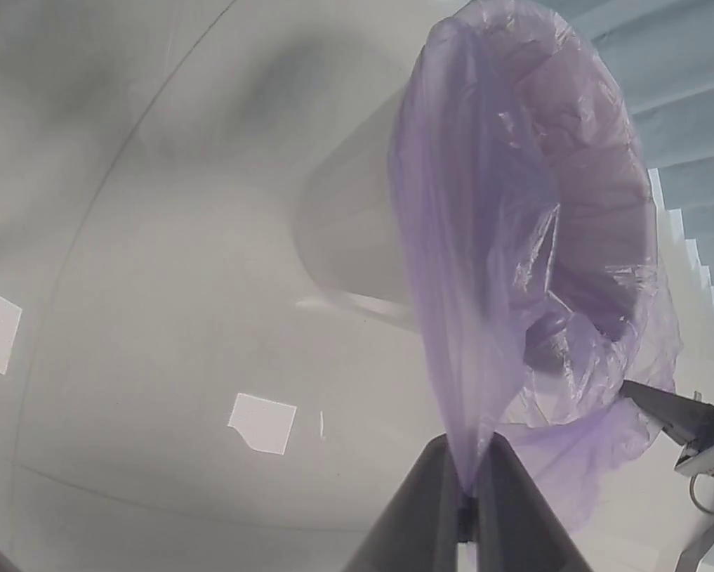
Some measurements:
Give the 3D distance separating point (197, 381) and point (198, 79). around 266 millimeters
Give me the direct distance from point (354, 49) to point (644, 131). around 625 millimeters
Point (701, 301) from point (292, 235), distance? around 1342 millimeters
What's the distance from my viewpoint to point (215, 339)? around 320 millimeters
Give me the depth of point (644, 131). around 552 millimeters
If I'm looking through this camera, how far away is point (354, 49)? around 371 millimeters
